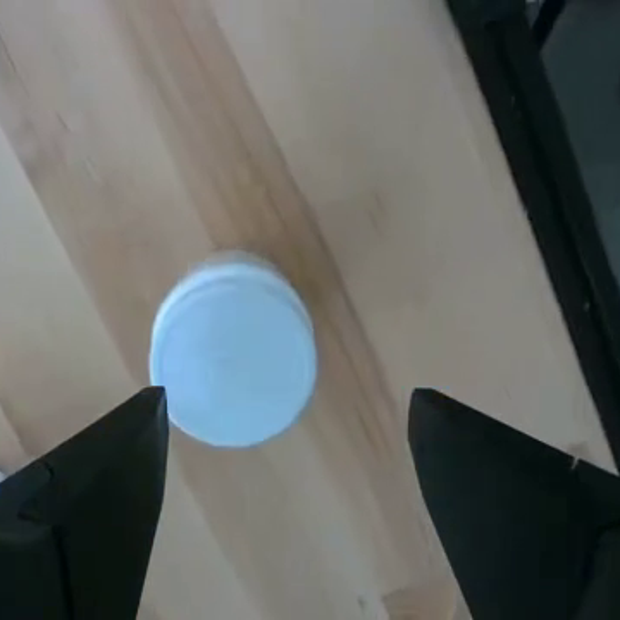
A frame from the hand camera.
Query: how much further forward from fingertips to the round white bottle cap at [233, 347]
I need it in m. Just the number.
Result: 0.011
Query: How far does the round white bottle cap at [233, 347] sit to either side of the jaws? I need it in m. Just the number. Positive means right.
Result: -0.012
